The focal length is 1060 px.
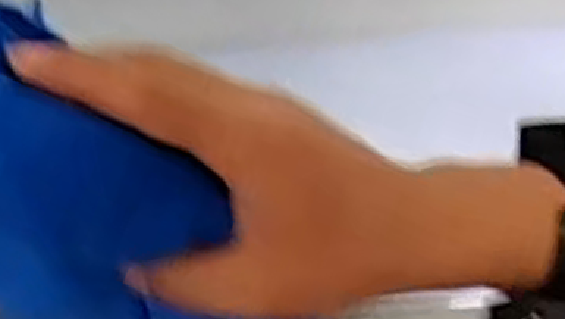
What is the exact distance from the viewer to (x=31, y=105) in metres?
0.331

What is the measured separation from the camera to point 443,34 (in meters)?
1.560

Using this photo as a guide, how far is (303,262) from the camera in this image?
0.357m

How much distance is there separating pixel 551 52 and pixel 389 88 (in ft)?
0.803

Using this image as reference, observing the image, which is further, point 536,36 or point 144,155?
point 536,36

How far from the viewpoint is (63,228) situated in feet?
1.123

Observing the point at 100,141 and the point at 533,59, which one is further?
the point at 533,59

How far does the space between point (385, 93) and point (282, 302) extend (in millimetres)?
1250

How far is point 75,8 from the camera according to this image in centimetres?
152.2

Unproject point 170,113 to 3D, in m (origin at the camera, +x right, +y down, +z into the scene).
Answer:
(-0.035, -0.014, 0.339)

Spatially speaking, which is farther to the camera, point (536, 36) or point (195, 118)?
point (536, 36)

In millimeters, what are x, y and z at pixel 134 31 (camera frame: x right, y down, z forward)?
(-218, -189, 1571)

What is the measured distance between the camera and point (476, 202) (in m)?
0.375

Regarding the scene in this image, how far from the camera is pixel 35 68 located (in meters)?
0.326

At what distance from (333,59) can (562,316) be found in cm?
117.3

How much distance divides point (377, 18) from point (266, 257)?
1303 mm

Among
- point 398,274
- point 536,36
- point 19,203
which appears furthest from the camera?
point 536,36

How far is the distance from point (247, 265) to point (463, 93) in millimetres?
1273

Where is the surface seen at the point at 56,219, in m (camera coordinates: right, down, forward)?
(-0.071, 0.019, 0.340)

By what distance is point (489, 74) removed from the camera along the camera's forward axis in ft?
5.152

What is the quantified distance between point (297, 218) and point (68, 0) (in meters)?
1.229

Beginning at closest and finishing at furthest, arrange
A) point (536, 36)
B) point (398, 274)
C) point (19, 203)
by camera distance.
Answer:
point (19, 203), point (398, 274), point (536, 36)

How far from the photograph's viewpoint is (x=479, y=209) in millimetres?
374
